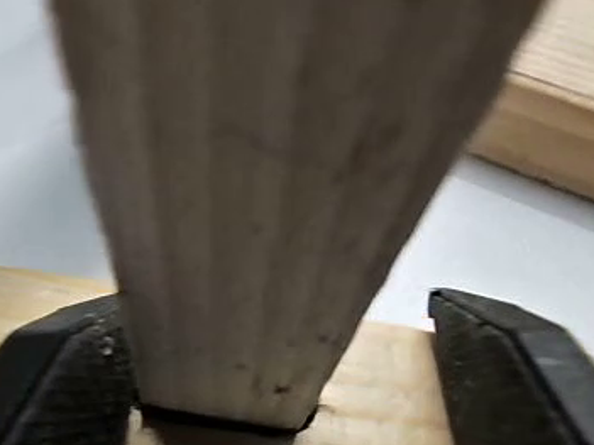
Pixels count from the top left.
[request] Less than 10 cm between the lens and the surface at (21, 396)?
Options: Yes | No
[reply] Yes
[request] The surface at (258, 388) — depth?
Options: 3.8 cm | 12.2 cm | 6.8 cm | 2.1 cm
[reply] 6.8 cm
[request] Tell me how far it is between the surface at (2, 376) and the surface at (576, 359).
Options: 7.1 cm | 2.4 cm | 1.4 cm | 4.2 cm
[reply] 7.1 cm
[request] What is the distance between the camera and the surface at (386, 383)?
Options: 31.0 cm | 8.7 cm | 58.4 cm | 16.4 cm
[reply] 8.7 cm
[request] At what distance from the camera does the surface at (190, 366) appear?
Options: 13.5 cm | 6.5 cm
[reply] 6.5 cm
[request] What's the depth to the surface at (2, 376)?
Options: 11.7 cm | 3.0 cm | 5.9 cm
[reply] 5.9 cm
